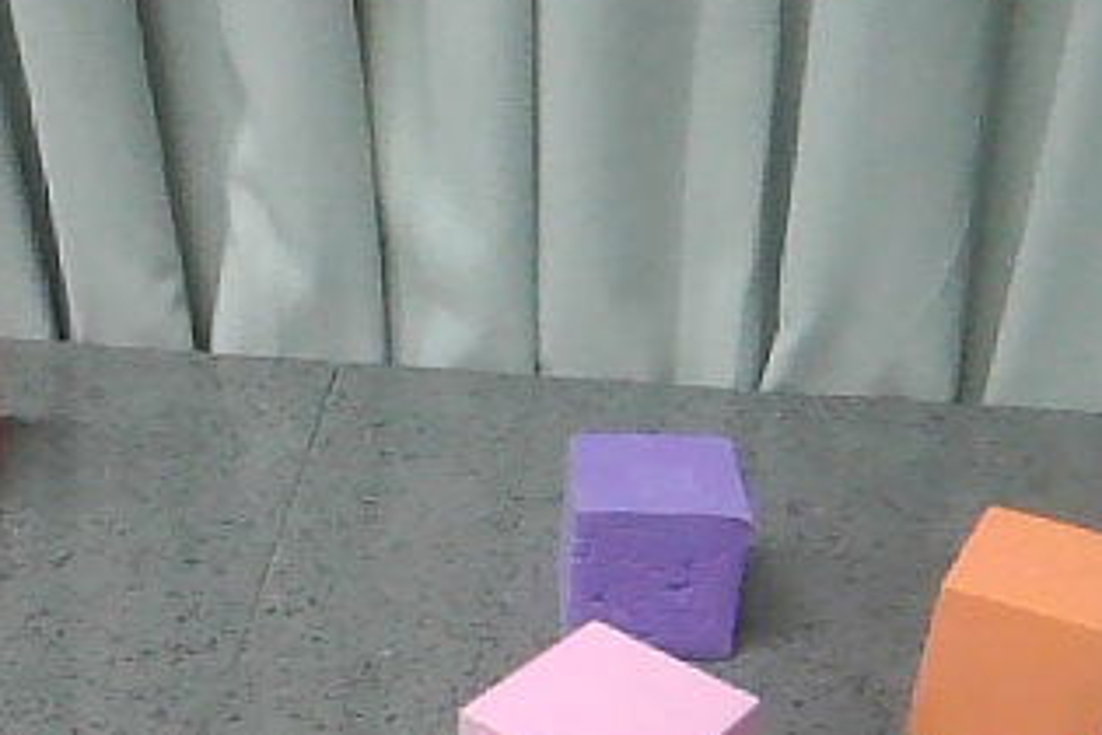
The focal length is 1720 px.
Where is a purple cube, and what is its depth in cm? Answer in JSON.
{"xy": [655, 498], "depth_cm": 58.0}
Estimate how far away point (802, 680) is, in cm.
59.5
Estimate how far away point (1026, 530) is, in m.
0.566
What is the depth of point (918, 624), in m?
0.627
